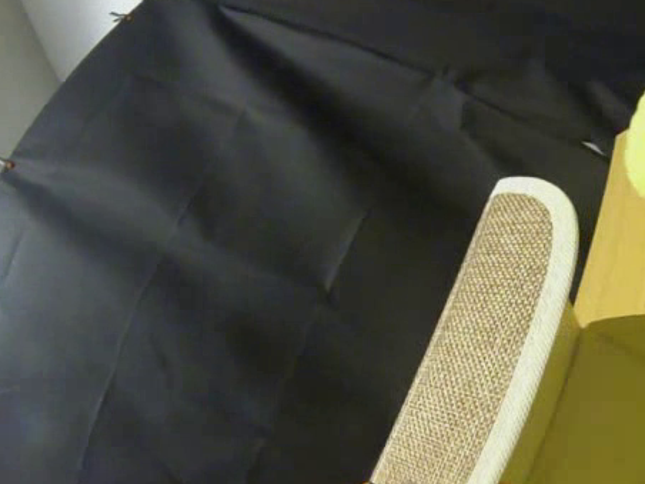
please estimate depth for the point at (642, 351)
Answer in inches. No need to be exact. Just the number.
10
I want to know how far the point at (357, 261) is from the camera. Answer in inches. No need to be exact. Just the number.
38
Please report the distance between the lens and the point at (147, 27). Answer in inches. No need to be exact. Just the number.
43
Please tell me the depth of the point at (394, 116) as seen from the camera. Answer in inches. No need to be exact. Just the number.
38
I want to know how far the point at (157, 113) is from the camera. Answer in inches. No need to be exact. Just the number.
42
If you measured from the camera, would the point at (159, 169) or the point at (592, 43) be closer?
point at (592, 43)
